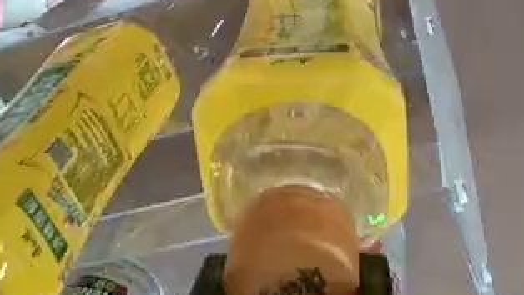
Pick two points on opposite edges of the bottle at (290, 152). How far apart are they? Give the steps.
Actual size ≈ 6.1 cm
Edge pixels: (201, 170), (406, 130)
Size in the image = sqrt((406 - 201)^2 + (170 - 130)^2) = 209 px
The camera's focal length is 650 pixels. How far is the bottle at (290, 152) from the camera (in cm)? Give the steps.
Depth = focal length * actual size / size in the image = 650 * 6.1 / 209 = 19.0 cm
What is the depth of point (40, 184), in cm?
24.3
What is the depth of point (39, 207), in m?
0.237
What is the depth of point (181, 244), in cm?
27.3
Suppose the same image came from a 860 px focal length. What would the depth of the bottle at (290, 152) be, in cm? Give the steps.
Depth = focal length * actual size / size in the image = 860 * 6.1 / 209 = 25.1 cm
